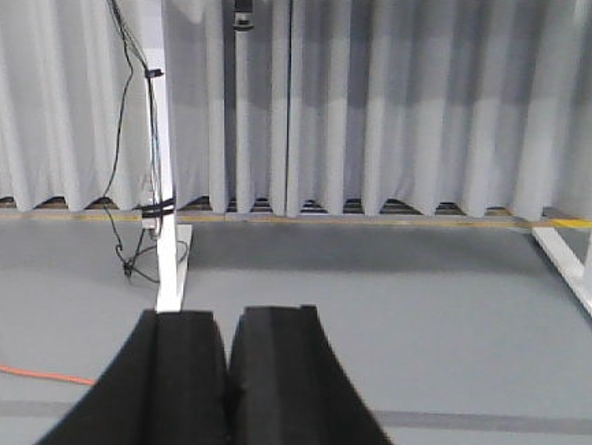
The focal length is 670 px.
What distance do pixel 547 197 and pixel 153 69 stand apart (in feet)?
4.284

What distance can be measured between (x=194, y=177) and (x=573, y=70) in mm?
1113

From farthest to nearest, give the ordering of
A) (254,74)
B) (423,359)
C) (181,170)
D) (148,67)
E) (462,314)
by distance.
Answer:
(181,170)
(254,74)
(462,314)
(423,359)
(148,67)

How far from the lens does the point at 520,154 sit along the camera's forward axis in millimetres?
2053

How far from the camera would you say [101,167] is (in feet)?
6.662

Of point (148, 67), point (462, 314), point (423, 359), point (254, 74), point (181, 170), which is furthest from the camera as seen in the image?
point (181, 170)

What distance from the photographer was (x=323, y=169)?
6.666ft

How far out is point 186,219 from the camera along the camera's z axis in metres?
2.065

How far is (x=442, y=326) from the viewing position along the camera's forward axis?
168.0 centimetres

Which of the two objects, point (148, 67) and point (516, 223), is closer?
point (148, 67)

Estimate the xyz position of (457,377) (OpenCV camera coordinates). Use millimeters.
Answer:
(342, 330, 1522)

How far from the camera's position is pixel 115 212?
2065 mm

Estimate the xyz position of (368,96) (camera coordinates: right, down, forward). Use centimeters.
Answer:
(20.4, -35.6, 192.3)

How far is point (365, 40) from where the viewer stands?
6.116 ft

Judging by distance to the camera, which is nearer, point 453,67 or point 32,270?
point 32,270

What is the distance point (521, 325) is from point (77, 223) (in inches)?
49.65

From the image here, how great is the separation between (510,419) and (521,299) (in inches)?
17.70

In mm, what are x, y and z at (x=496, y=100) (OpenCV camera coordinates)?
(560, -344, 1953)

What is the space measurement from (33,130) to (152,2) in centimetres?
82.4

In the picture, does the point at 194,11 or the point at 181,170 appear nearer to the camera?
the point at 194,11

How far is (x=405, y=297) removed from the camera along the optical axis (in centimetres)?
177.3

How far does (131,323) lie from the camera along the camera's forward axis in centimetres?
160.5

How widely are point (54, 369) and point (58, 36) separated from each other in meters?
0.912
